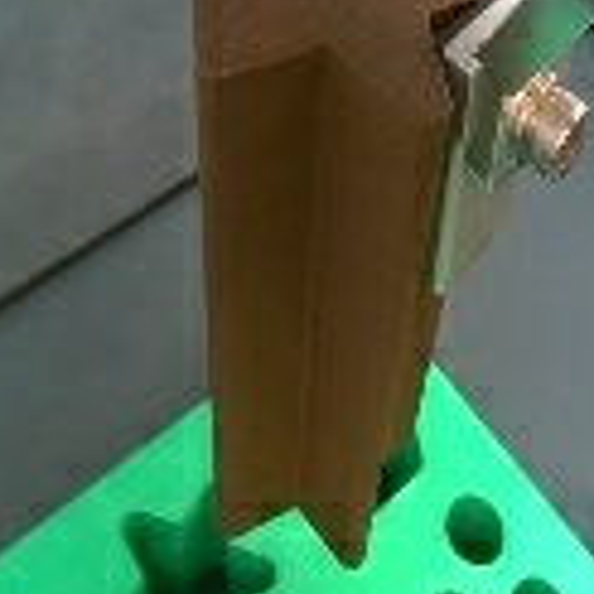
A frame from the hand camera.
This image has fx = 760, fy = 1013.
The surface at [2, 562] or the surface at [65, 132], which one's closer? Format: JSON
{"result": "surface at [2, 562]"}

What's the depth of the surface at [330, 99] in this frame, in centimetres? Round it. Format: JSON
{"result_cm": 12}

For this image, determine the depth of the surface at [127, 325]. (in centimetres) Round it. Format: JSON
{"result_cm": 38}

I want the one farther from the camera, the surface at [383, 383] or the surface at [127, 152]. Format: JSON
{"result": "surface at [127, 152]"}

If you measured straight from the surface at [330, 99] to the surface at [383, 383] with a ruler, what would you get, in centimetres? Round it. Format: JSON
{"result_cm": 4}

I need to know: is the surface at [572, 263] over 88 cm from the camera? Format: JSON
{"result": false}

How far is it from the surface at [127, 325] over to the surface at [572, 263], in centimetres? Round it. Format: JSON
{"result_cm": 25}

